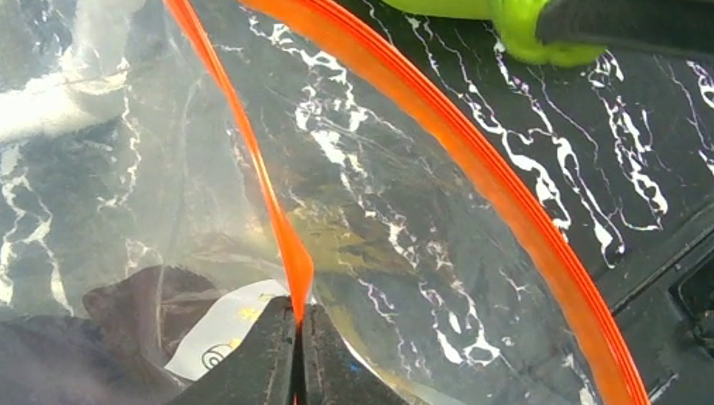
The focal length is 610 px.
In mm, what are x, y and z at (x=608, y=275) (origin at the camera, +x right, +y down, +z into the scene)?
(195, 58, 488)

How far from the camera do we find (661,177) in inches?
21.85

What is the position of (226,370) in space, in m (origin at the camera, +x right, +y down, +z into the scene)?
(-0.021, 0.027, 0.096)

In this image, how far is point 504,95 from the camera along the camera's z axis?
1.665 feet

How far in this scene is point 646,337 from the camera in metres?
0.48

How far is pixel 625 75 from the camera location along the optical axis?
1.910ft

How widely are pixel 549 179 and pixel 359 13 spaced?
0.20 meters

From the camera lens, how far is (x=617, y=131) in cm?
55.0

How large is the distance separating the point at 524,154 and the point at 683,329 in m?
0.19

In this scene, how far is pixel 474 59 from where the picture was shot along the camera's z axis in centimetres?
50.6

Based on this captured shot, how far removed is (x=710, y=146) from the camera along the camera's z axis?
0.60 metres

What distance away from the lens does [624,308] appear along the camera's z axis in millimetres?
484

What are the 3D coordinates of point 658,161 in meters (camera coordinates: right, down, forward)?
(0.264, -0.035, 0.561)

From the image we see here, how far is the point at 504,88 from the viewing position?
1.673 feet
